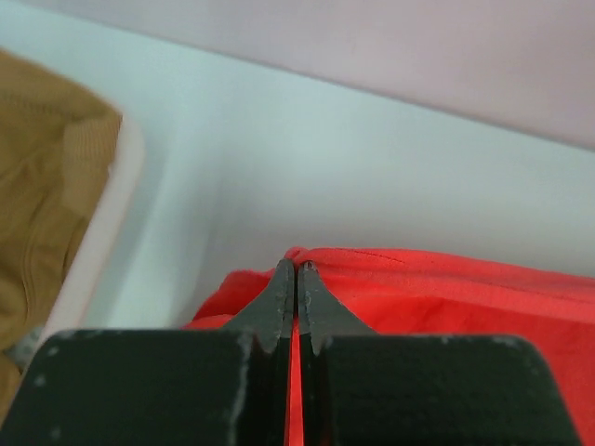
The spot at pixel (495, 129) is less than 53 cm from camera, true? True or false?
True
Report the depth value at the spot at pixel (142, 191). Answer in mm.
280
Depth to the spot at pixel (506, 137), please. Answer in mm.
361
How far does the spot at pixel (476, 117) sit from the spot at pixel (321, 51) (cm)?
17.2
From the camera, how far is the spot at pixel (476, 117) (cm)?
35.8
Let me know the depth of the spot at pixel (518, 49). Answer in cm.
27.0
